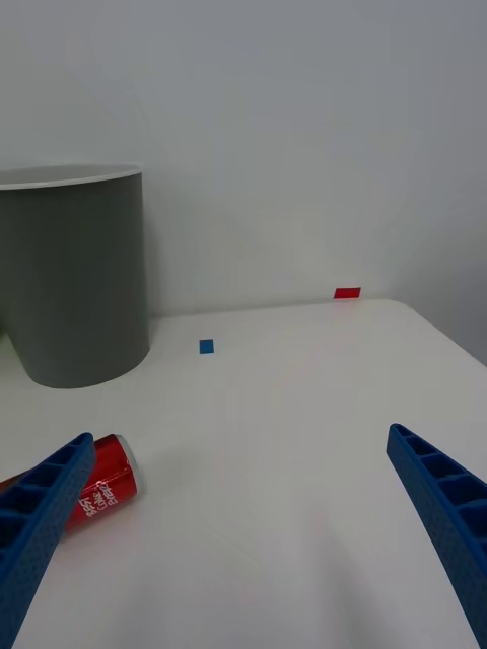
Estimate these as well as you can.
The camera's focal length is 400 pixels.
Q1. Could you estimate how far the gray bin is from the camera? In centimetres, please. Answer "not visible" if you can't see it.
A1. 39.9 cm

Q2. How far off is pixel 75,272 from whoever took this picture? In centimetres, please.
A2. 39.5 cm

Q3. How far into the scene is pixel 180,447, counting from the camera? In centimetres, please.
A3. 37.3 cm

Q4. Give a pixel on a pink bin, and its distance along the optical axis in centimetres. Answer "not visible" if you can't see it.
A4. not visible

